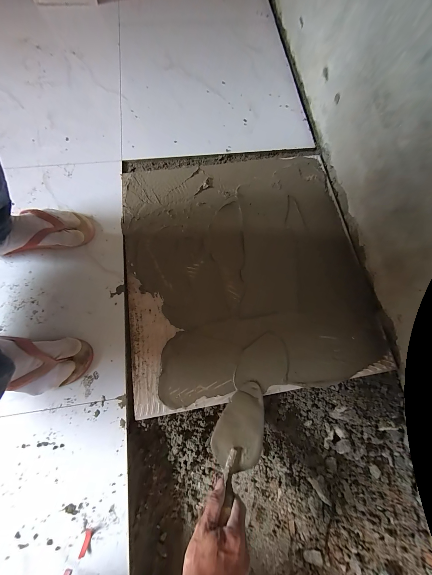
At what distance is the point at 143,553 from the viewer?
37.0 centimetres

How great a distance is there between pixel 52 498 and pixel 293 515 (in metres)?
0.46

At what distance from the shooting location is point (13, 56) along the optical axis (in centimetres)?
65.1

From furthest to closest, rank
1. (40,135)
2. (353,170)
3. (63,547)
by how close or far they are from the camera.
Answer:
(40,135) > (353,170) > (63,547)

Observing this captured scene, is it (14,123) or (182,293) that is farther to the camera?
(14,123)

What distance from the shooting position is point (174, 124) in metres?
0.61

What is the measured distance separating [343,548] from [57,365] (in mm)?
671

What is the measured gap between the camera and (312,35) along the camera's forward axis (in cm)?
62.3

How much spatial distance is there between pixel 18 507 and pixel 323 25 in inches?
52.54

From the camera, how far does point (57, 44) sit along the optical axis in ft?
2.31

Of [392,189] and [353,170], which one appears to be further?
[353,170]

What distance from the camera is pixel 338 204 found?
0.56 meters

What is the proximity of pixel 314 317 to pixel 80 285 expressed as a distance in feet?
1.79

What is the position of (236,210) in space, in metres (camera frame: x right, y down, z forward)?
(0.054, -0.202, 0.524)

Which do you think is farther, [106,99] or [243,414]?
[106,99]

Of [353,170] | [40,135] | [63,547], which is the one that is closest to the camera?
[63,547]

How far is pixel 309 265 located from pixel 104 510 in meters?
0.64

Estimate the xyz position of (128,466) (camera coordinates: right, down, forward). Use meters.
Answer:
(-0.168, 0.342, 0.380)

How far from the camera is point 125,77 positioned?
2.092 feet

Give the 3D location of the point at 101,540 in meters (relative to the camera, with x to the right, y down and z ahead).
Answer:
(-0.199, 0.438, 0.345)

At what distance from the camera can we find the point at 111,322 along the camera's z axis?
44.0cm

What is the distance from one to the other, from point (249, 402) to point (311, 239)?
40.9 cm

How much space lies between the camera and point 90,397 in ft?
1.32
